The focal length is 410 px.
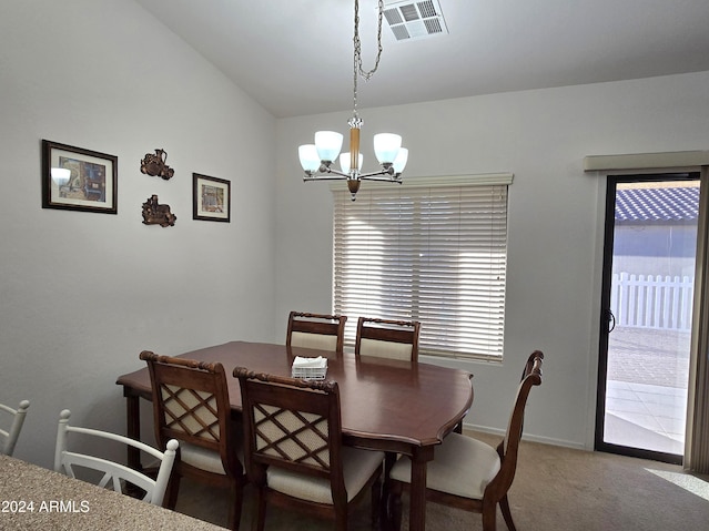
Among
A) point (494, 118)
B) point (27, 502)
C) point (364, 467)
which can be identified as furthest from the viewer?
point (494, 118)

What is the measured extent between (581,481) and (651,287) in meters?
1.39

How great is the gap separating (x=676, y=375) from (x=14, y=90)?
4264mm

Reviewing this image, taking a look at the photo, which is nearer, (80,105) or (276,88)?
(80,105)

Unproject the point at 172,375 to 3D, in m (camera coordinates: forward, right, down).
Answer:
(1.89, -0.84, 0.51)

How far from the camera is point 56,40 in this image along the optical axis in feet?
6.82

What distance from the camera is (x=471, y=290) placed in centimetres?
333

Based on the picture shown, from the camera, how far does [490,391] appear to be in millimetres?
3264

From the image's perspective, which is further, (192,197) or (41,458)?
(192,197)

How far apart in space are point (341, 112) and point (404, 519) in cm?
308

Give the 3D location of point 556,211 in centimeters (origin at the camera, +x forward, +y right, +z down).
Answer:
(302, 149, -40)

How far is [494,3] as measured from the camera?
2223 millimetres

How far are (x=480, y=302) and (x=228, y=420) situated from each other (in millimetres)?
2197

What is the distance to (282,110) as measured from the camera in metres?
3.71

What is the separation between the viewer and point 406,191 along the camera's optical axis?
3.47 metres

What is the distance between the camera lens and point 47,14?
2031mm

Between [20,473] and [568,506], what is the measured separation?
262 centimetres

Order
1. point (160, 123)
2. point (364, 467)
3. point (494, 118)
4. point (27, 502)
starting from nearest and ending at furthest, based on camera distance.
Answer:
point (27, 502) → point (364, 467) → point (160, 123) → point (494, 118)

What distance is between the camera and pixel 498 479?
175 cm

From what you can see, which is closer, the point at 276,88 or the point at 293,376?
the point at 293,376

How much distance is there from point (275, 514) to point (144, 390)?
978 millimetres

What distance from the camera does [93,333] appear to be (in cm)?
232

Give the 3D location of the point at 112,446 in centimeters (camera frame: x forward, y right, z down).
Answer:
(246, -145, 108)
